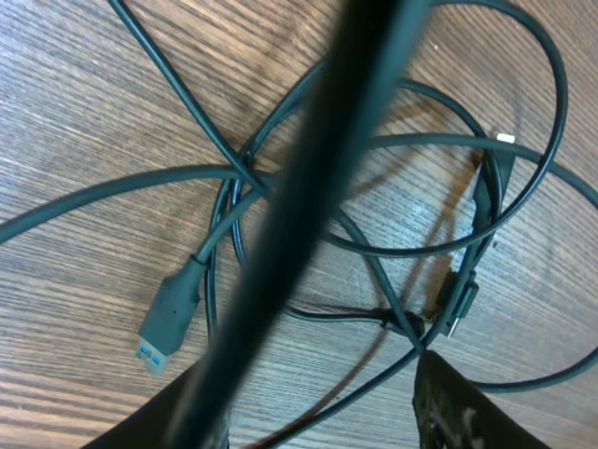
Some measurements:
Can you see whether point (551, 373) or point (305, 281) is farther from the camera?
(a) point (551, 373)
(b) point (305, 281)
(a)
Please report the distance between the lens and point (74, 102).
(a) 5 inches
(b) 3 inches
(a)
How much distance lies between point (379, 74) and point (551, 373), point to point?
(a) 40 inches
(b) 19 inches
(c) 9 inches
(c)
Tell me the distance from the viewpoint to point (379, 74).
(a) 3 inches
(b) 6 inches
(b)
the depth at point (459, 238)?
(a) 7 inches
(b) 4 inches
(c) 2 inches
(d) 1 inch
(a)
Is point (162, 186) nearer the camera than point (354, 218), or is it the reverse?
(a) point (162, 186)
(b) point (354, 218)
(a)
